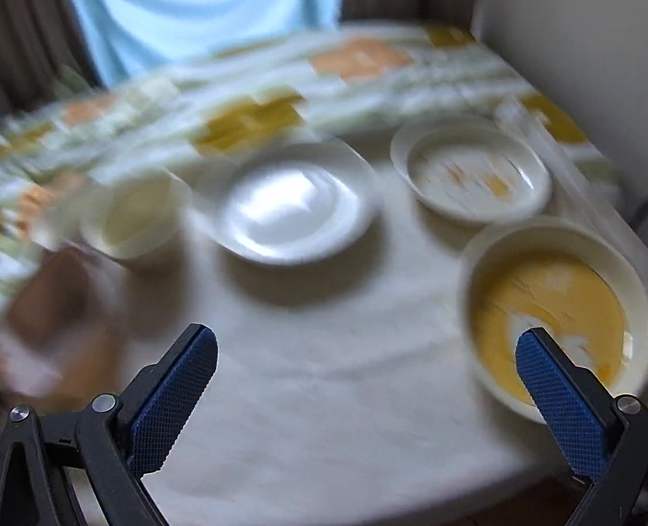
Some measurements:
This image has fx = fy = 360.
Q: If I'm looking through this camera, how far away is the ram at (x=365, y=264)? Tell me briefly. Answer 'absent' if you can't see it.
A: absent
Q: The point at (x=142, y=40) or the plain white plate at (x=290, y=204), which one's closer? Tell me briefly. Answer 'absent' if you can't see it.
A: The plain white plate at (x=290, y=204) sits closer.
Q: How far does the camera sit from the point at (x=627, y=161)? Tell me briefly.
A: The point at (x=627, y=161) sits about 27.1 in away.
Q: How far off is the point at (x=209, y=58) from the white cloth at (x=309, y=394)? Tell me briefly. Answer 'absent' if you can't see it.
A: The distance is about 46.7 in.
Q: Point to a small cream cup-like bowl, then give the depth in inches. Answer 'absent' if you can't see it.
A: (x=136, y=215), 14.9 in
